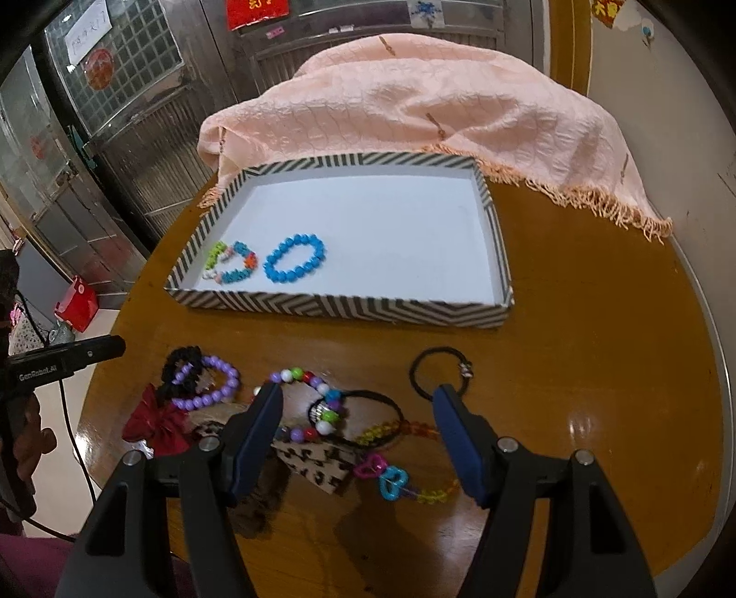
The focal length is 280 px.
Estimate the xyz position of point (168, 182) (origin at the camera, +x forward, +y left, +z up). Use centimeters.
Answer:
(84.3, 73.9, 51.8)

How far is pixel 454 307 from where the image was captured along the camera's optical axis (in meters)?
0.190

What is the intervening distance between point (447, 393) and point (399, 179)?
30.8 centimetres

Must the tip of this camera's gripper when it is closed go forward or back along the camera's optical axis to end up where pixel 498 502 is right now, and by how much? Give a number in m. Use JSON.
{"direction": "back", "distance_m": 0.079}

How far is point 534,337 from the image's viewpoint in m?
0.197

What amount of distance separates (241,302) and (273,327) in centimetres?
3.7

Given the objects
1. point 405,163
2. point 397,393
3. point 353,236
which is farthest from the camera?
point 405,163

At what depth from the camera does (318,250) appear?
0.274 metres

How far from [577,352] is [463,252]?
5.61 inches

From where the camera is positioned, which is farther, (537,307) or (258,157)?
(258,157)

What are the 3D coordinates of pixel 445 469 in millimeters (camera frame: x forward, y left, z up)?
(161, -60, -104)

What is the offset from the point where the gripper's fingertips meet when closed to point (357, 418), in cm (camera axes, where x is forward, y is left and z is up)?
(6.2, 0.0, -3.8)

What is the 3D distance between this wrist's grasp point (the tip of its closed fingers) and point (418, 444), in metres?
0.080

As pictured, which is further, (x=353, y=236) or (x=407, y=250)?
(x=353, y=236)

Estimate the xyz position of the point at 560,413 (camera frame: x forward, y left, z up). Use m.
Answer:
(0.161, -0.153, -0.074)

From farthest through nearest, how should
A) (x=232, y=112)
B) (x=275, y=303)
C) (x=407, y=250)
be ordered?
(x=232, y=112), (x=407, y=250), (x=275, y=303)

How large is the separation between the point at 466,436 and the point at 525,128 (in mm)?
387

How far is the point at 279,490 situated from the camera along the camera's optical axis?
0.168 metres

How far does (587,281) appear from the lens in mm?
212

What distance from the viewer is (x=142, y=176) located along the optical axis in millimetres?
806

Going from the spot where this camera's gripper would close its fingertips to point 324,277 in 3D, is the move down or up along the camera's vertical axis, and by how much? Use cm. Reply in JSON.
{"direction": "up", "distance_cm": 7.1}

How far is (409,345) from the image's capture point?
0.705 ft

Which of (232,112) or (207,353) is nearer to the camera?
(207,353)

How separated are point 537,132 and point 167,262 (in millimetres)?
549

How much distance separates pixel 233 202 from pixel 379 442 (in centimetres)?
35.0

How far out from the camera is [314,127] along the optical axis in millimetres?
371

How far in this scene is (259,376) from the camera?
22.1 cm
